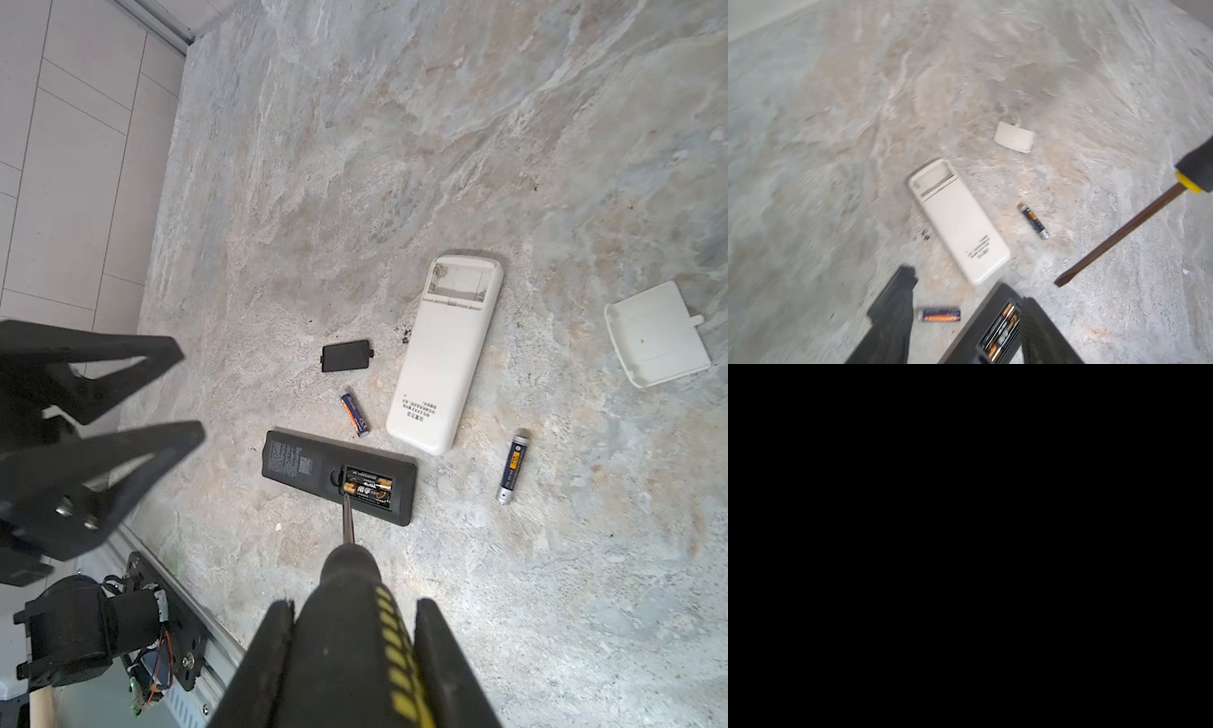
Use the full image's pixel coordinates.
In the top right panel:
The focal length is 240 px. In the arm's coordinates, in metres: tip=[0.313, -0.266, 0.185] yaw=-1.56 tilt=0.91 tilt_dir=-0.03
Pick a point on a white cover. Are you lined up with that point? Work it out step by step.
White cover: at (1015, 137)
Spot straight below the gripper: (952, 293)
Error right in the image: about 0.080 m
Error up in the image: about 0.175 m
Image right, in the arm's axes = (cos(yaw), sin(yaw)) = (cos(-1.56), sin(-1.56)) = (0.011, -1.000)
Image up, in the arm's axes = (-sin(yaw), cos(yaw)) = (1.000, 0.011)
Move = error right * image right + error up * image up = 0.080 * (0.011, -1.000) + 0.175 * (1.000, 0.011) = (0.176, -0.078) m
New position = tip + move = (0.313, -0.266) + (0.176, -0.078) = (0.489, -0.344) m
Distance to move = sqrt(0.176^2 + (-0.078)^2) = 0.193 m
Lined up (within 0.02 m)? 0.193 >= 0.02, so no
